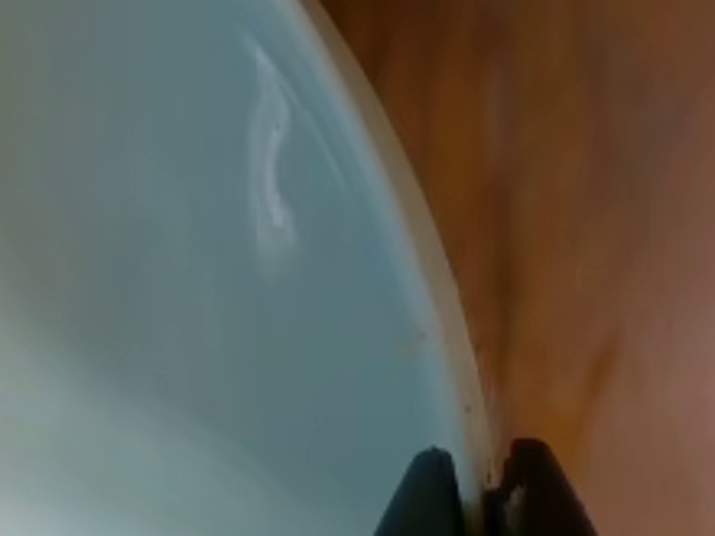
How far into the scene is pixel x=450, y=225, counting from the camera?
Answer:
That's 7.4 inches.
For this image, determine the depth of pixel x=635, y=479.
Answer:
About 7.5 inches from the camera.
How far off is pixel x=641, y=446 from whoever took this picture?
Answer:
It's 7.4 inches away.
Range to pixel x=619, y=86?
Answer:
Pixel x=619, y=86 sits about 6.8 inches away.
Let me know the depth of pixel x=654, y=381.
Answer:
About 7.3 inches from the camera.
